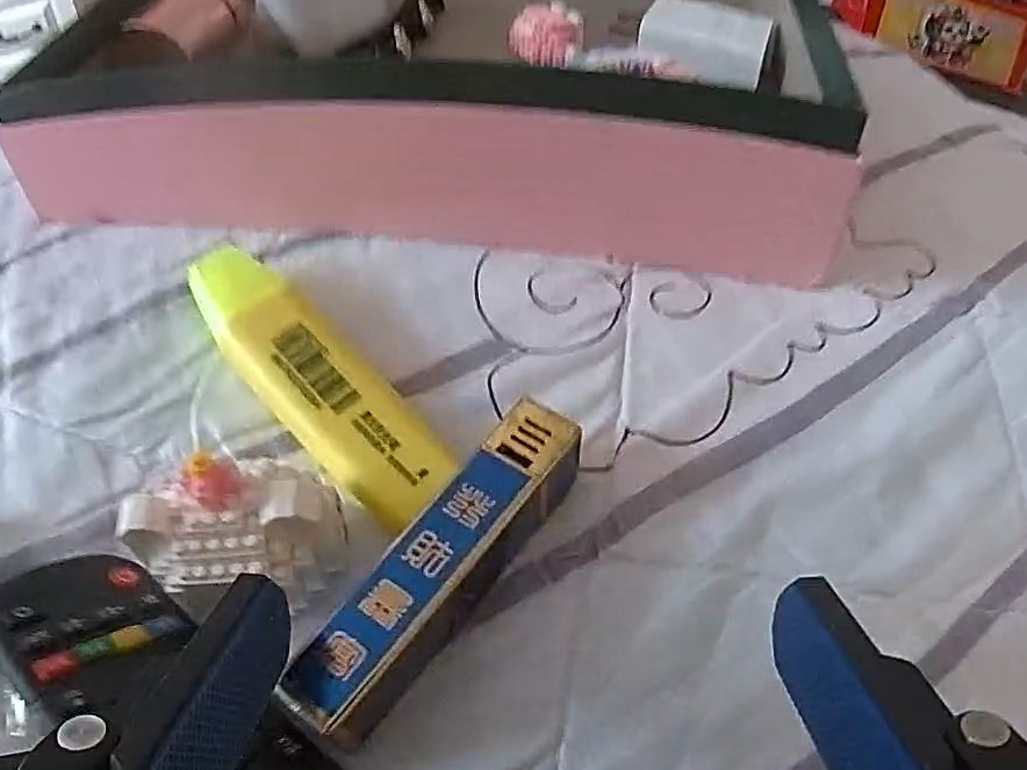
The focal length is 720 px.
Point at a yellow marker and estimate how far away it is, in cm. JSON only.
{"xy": [317, 386], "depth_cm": 16.1}
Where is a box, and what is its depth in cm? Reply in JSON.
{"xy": [408, 606], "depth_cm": 12.5}
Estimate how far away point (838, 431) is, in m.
0.164
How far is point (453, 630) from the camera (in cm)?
13.7
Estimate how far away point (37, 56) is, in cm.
20.0
